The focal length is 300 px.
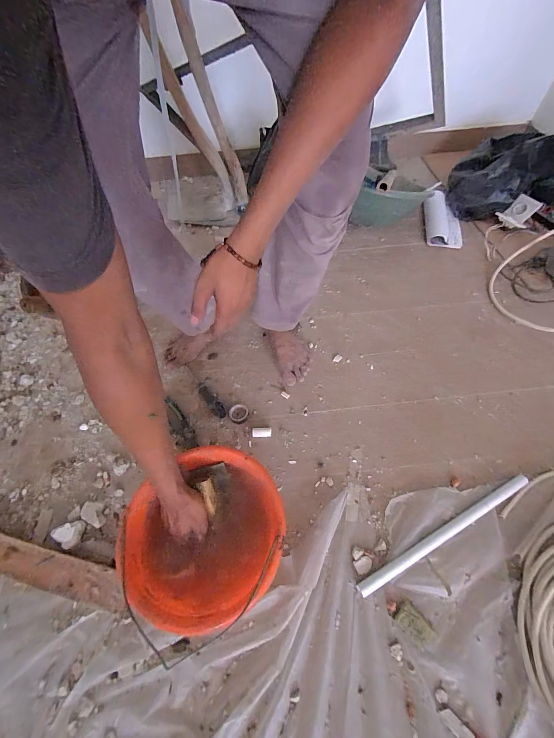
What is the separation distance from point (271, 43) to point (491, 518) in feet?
2.678

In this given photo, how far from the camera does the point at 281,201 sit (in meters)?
0.339

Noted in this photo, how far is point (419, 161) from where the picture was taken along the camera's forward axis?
1326mm

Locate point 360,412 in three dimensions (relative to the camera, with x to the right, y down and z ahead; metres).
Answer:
(0.199, 0.104, 0.709)

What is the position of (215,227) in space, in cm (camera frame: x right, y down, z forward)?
(-23.4, -53.7, 112.2)

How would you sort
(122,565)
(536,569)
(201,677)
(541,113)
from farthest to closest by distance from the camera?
(541,113)
(536,569)
(201,677)
(122,565)

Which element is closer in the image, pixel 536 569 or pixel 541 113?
pixel 536 569

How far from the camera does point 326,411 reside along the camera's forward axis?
2.336 ft

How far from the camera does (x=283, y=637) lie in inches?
19.05

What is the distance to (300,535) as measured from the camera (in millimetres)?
573

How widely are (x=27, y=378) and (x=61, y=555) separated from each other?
1.593 ft

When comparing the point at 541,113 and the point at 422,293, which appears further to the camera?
the point at 541,113

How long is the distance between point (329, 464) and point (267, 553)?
263 millimetres

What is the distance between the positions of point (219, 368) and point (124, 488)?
1.142 feet

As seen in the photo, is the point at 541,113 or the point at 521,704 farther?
the point at 541,113

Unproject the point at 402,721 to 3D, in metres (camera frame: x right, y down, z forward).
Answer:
(0.188, 0.528, 0.443)

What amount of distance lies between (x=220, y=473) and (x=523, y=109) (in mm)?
1809

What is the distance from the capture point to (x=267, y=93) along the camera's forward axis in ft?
3.774

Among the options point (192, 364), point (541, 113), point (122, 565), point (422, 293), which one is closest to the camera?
point (122, 565)

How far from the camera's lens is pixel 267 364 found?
2.587ft

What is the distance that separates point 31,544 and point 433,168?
1820mm

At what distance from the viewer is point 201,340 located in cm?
80.8

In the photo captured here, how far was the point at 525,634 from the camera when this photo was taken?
480 millimetres
